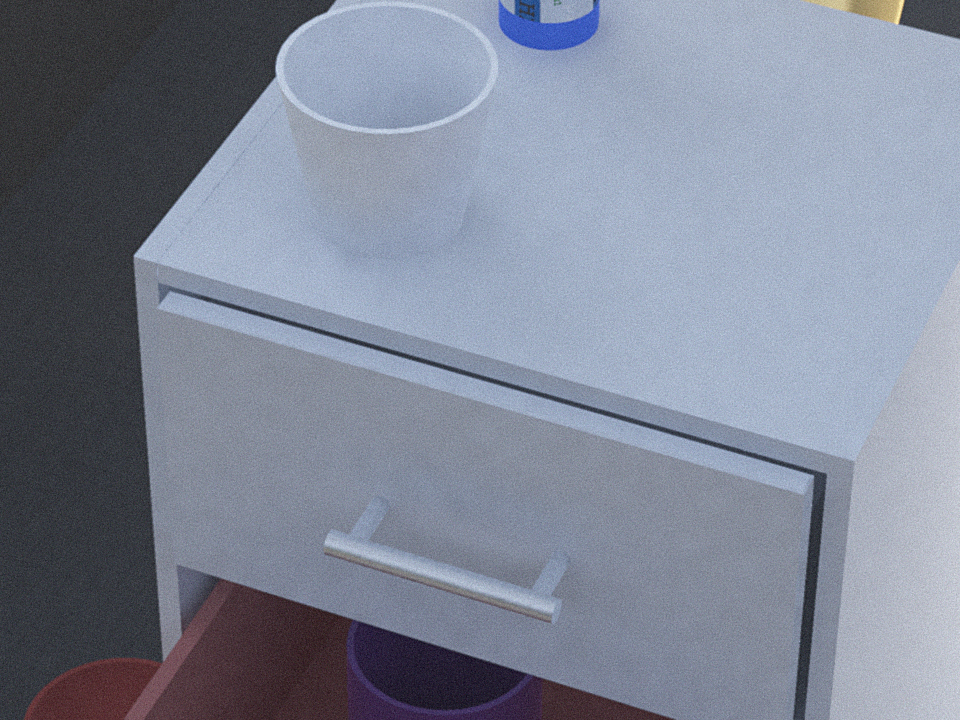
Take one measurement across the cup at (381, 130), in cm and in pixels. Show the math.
Actual size ≈ 8.3 cm
Opposite edges: (297, 153), (490, 102)
Size in the image = sqrt((490 - 297)^2 + (153 - 102)^2) = 200 px
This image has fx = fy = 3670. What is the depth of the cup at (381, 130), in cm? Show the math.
Distance from the camera = focal length * actual size / size in the image = 3670 * 8.3 / 200 = 152.3 cm
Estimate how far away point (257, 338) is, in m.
1.51
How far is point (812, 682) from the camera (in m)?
1.51
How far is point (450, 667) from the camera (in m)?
1.72
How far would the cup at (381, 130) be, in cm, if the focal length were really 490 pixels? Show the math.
Distance from the camera = focal length * actual size / size in the image = 490 * 8.3 / 200 = 20.3 cm
